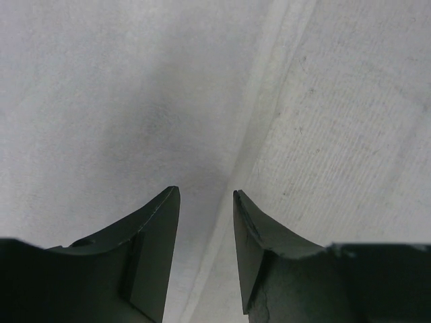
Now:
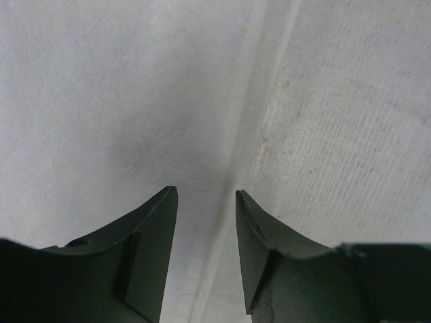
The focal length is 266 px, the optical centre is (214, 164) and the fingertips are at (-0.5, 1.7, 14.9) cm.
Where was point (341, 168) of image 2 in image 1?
[347, 149]
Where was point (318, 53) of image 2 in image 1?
[336, 31]
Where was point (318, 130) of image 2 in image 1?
[329, 109]
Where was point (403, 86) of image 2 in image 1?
[409, 73]
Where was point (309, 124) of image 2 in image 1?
[321, 101]
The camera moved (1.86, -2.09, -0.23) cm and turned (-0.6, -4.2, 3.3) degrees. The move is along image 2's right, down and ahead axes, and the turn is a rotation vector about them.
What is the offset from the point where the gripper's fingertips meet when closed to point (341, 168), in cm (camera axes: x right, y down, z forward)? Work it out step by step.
Same point in image 1: (347, 149)
Lens distortion: small
Corrected for the turn = (347, 149) rotated by (0.6, 4.2, -3.3) degrees = (371, 137)
Parallax in y = 137 - 168 = -31 px
Pixels from centre = 137 - 164 = -27 px
Depth = (focal length · move down - pixels from centre · move ahead) / parallax = (266 · (-2.09) - (-27) · (-0.23)) / (-31) = (-555.94 - 6.21) / (-31) = -562.15 / (-31) = 18.1 cm
Right of the camera ≈ 8.8 cm
Down from the camera ≈ 0.3 cm
Offset = (right, down, depth) - fingertips = (8.8, 0.3, 18.1) - (-0.5, 1.7, 14.9) = (9.3, -1.4, 3.2) cm
Between the fingers? no
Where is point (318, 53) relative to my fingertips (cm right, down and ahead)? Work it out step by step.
Same point in image 1: (336, 31)
Lens distortion: small
Corrected for the turn = (336, 31) rotated by (0.6, 4.2, -3.3) degrees = (353, 15)
Parallax in y = 15 - 53 = -38 px
Pixels from centre = 15 - 164 = -149 px
Depth = (focal length · move down - pixels from centre · move ahead) / parallax = (266 · (-2.09) - (-149) · (-0.23)) / (-38) = (-555.94 - 34.27) / (-38) = -590.21 / (-38) = 15.5 cm
Right of the camera ≈ 6.2 cm
Down from the camera ≈ -6.6 cm
Offset = (right, down, depth) - fingertips = (6.2, -6.6, 15.5) - (-0.5, 1.7, 14.9) = (6.7, -8.3, 0.6) cm
Between the fingers? no
